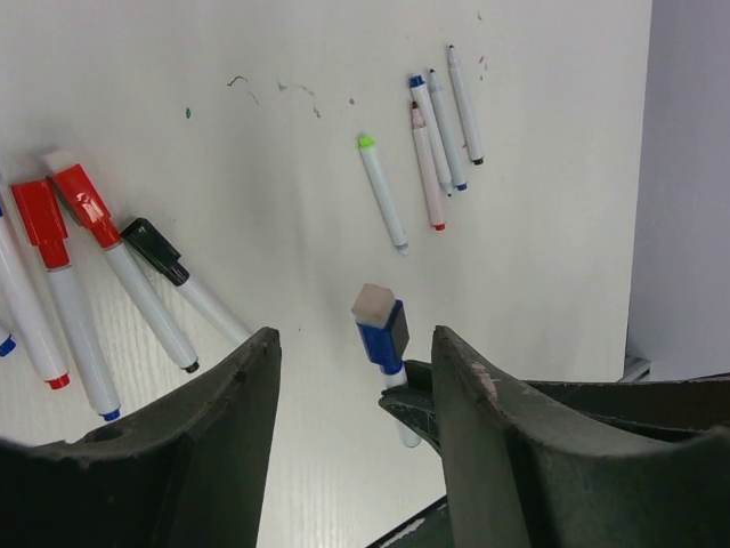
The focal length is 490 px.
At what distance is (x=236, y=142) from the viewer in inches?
9.64

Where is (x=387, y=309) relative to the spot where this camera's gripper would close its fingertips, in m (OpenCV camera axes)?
(0.010, -0.008, 0.004)

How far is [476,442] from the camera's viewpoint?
0.302 ft

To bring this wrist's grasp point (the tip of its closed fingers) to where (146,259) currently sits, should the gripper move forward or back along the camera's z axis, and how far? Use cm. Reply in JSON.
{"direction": "forward", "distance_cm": 7.1}

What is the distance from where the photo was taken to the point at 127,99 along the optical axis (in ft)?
0.688

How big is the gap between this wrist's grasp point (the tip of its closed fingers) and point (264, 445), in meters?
0.043

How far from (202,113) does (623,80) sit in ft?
1.525

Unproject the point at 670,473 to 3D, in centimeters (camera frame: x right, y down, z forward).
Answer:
(2.5, 1.7, 4.1)

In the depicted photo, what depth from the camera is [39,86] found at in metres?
0.188

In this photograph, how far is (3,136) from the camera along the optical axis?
0.601 feet

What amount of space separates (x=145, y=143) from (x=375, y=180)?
135 mm

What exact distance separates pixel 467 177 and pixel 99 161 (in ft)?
0.813

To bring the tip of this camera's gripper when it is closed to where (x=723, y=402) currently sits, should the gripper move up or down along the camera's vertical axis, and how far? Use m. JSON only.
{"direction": "down", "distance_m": 0.021}

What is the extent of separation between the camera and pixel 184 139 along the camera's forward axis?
0.228 metres

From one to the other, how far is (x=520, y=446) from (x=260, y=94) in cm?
22.8

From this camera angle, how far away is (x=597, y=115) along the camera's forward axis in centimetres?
48.7

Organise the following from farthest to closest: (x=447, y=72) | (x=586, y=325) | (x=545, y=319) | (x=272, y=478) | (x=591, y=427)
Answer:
(x=586, y=325)
(x=545, y=319)
(x=447, y=72)
(x=272, y=478)
(x=591, y=427)

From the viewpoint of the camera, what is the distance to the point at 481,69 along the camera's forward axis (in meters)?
0.361

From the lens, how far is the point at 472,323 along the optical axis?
395 mm

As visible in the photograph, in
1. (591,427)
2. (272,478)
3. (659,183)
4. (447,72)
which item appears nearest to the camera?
(591,427)

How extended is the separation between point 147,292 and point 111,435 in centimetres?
16.2

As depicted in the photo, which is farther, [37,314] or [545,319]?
[545,319]

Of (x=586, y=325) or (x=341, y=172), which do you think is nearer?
(x=341, y=172)

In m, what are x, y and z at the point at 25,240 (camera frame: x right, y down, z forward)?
(-0.134, -0.013, 0.192)

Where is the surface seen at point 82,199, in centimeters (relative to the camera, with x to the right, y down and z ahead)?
(-11.2, -3.0, 19.3)

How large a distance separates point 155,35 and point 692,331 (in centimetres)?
68.6

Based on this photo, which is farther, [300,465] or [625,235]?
[625,235]
